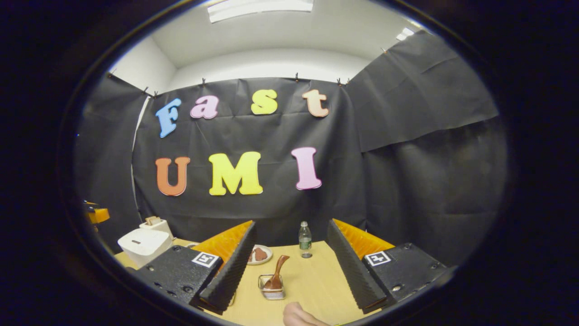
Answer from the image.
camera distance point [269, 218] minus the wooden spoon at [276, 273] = 51.9 centimeters
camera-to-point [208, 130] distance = 87.7 centimeters
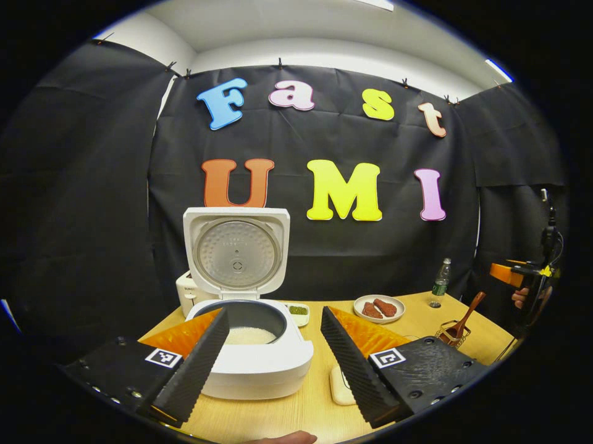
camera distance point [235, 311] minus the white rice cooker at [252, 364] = 19.9 centimeters
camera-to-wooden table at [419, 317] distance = 51.7 centimeters
